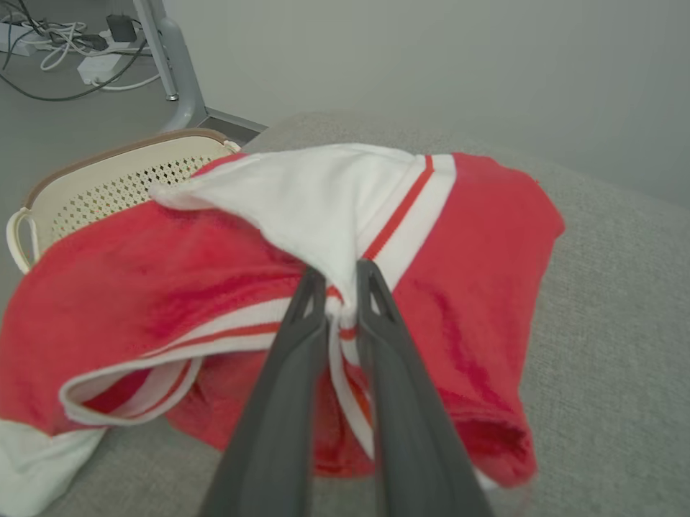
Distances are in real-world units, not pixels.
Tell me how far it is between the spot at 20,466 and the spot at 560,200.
305 mm
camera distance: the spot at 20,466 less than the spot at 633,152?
yes
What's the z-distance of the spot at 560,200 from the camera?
221 mm
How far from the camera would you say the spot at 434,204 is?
152 mm
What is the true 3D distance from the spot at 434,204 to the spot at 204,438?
135 mm
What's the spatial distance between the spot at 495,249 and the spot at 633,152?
435 mm
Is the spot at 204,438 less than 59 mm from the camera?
no
